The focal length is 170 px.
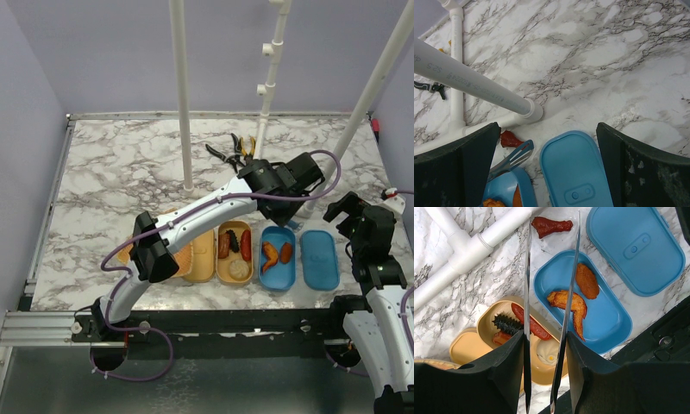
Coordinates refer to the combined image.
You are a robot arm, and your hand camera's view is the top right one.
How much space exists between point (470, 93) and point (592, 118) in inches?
7.41

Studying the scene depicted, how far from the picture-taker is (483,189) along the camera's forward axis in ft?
0.389

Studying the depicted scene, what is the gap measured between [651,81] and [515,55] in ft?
0.894

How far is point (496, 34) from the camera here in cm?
41.2

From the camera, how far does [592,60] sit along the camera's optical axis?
1.000 ft

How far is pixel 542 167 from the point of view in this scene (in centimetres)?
28.3

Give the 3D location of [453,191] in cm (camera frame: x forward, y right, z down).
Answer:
(8.3, -5.0, 4.3)

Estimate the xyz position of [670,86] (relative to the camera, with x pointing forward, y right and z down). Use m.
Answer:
(0.250, 0.174, -0.027)

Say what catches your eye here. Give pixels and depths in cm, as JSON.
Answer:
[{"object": "blue lid", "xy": [576, 172], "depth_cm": 26.4}]

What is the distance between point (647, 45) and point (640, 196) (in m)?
0.271

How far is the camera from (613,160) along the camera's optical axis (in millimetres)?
107

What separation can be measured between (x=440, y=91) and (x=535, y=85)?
10.64 inches

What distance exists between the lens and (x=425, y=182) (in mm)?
66

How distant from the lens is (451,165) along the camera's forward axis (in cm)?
8.3

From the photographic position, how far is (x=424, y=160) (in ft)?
0.237

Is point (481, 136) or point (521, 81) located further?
point (521, 81)

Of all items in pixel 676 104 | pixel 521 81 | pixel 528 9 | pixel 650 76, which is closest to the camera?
pixel 676 104

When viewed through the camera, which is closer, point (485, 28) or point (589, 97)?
point (589, 97)
